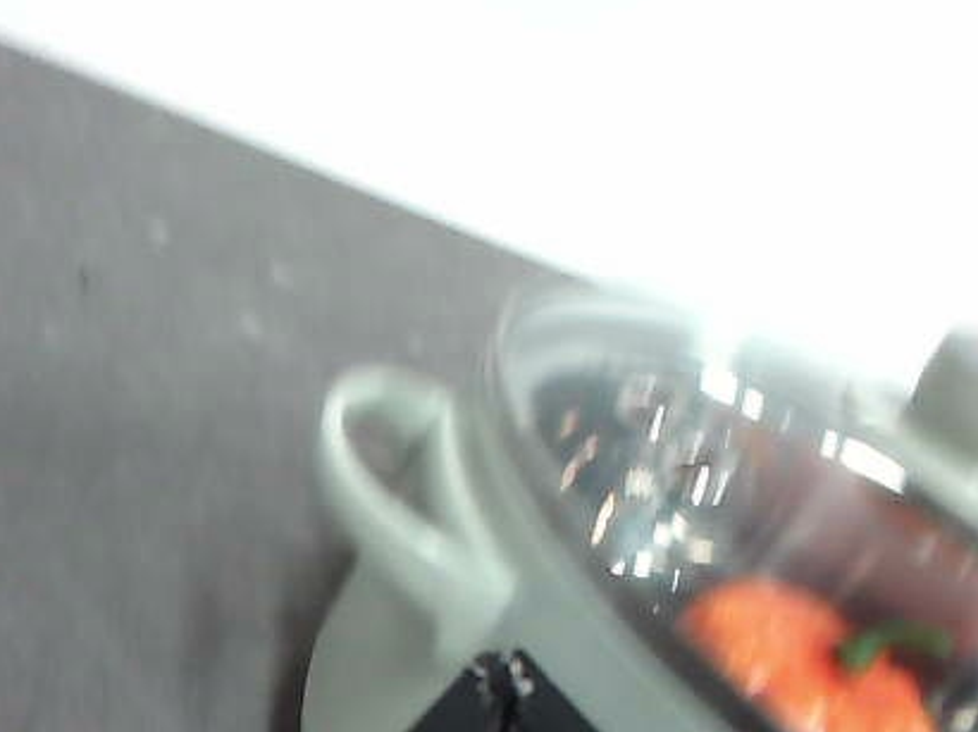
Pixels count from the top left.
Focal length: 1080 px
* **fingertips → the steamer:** 88 millimeters
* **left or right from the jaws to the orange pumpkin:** right
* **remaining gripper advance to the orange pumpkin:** 155 millimeters
